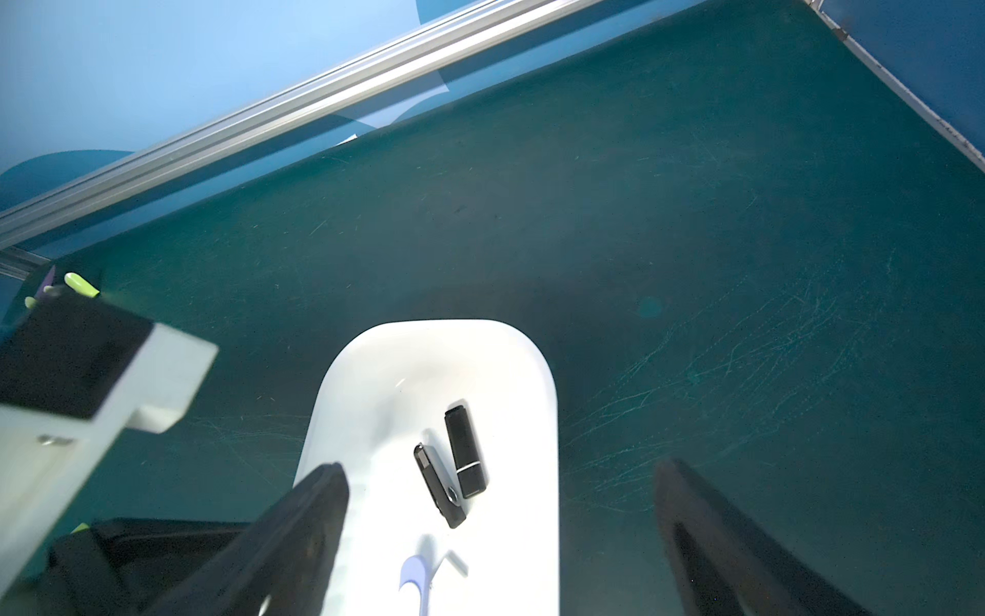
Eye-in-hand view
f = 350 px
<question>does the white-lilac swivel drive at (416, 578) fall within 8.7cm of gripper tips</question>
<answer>no</answer>
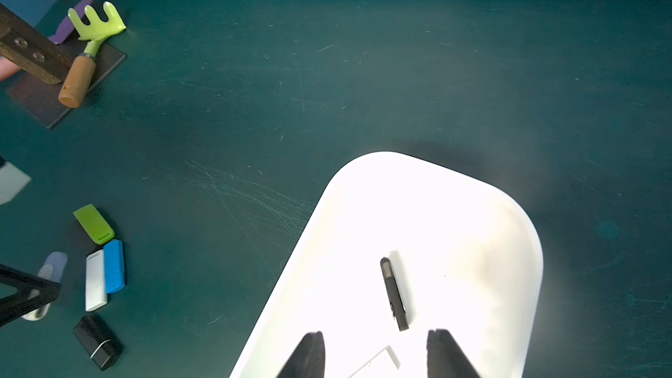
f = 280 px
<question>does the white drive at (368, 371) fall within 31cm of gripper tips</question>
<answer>yes</answer>
